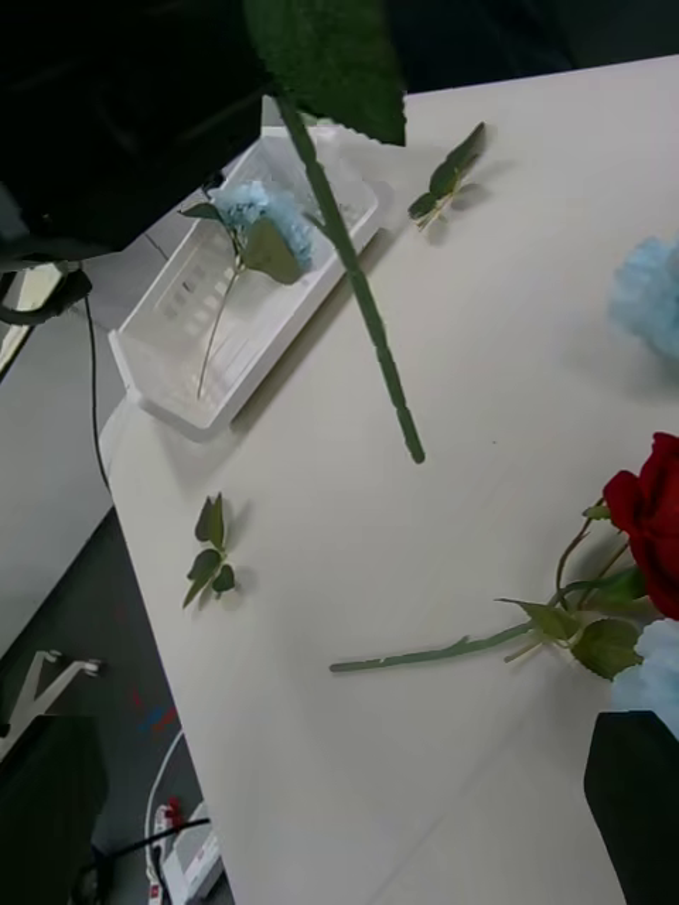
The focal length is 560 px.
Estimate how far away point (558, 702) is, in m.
0.305
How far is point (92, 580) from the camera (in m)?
2.498
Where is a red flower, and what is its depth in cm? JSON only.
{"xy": [650, 511], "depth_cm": 25.7}
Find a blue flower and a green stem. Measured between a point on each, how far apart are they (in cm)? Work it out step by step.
Blue flower: pixel (647, 293), depth ≈ 31.2 cm
Green stem: pixel (317, 177), depth ≈ 17.1 cm
Offset across the image ≈ 18.3 cm
Depth offset = 31.2 − 17.1 = 14.1 cm
Total distance = √(offset across the image² + depth offset²) = √(18.3² + 14.1²) = 23.1 cm
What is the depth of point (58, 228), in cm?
15.8
